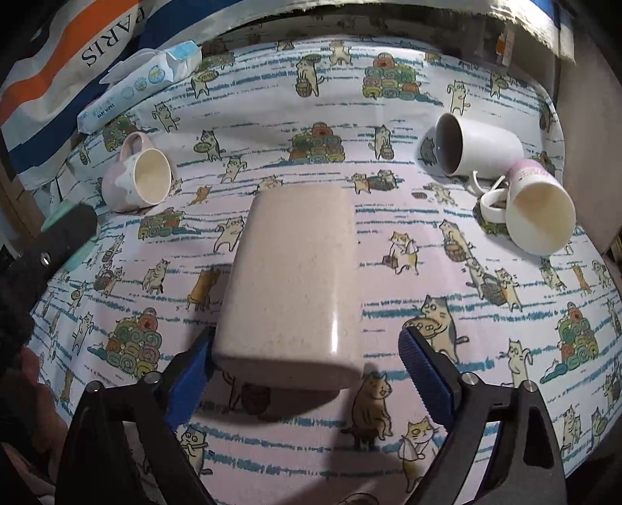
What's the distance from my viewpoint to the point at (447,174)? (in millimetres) Its depth is about 251 mm.
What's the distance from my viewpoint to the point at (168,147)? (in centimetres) 27.6 cm from the camera.
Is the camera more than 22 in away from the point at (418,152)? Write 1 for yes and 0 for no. 0
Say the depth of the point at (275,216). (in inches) 4.8 in, roughly.
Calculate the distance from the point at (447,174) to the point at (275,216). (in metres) 0.246 m or so.
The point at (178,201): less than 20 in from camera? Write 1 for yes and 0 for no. 1
